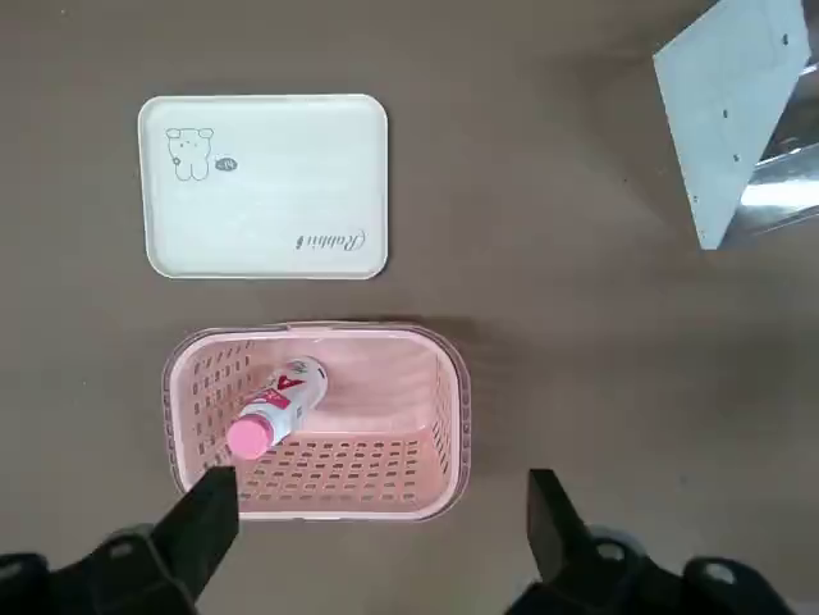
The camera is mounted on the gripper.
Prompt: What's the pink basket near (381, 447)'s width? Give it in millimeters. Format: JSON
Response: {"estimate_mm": 201}

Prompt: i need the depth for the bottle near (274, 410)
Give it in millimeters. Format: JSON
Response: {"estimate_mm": 487}

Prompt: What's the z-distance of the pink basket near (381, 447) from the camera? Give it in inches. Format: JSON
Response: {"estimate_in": 24.8}

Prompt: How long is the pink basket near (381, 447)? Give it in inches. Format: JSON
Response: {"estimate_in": 11.8}

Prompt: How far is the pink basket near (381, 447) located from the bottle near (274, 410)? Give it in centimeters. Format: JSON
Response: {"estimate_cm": 18.7}

